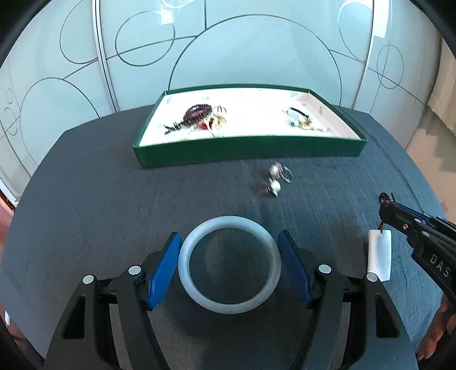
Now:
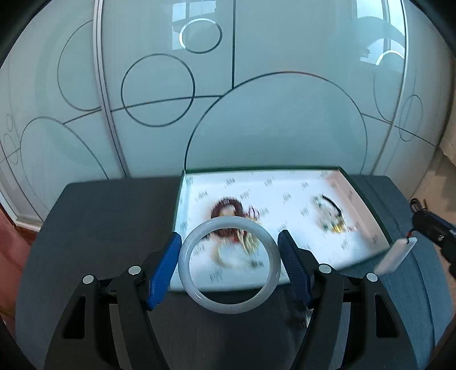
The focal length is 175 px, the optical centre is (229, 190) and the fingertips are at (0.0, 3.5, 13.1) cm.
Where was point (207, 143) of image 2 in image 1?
[187, 74]
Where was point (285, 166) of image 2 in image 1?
[255, 84]
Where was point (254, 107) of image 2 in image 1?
[225, 42]
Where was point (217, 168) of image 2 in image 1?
[192, 87]
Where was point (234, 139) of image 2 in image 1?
[209, 69]
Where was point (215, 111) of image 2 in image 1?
[192, 48]
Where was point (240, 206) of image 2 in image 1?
[210, 107]
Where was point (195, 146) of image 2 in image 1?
[176, 77]
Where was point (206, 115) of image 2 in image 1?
[184, 52]
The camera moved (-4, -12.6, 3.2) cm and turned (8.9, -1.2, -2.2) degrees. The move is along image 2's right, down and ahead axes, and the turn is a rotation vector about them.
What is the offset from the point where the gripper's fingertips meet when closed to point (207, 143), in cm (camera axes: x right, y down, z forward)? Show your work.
In image 1: (187, 74)
Lens distortion: too large to triangulate
Depth by eye ~ 35.0 cm
Right of the camera ~ -4.6 cm
Down from the camera ~ -9.6 cm
From the fingertips = (right, down, depth) - fingertips = (-4.6, -9.6, 35.0) - (0.0, 3.5, 13.1) = (-4.6, -13.1, 21.9) cm
Between the fingers? no
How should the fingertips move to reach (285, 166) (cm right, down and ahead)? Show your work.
In image 1: (255, 84)
Lens distortion: too large to triangulate
Depth by eye ~ 32.4 cm
Right of the camera ~ 10.9 cm
Down from the camera ~ -4.6 cm
From the fingertips = (right, down, depth) - fingertips = (10.9, -4.6, 32.4) - (0.0, 3.5, 13.1) = (10.9, -8.1, 19.3) cm
Between the fingers? no
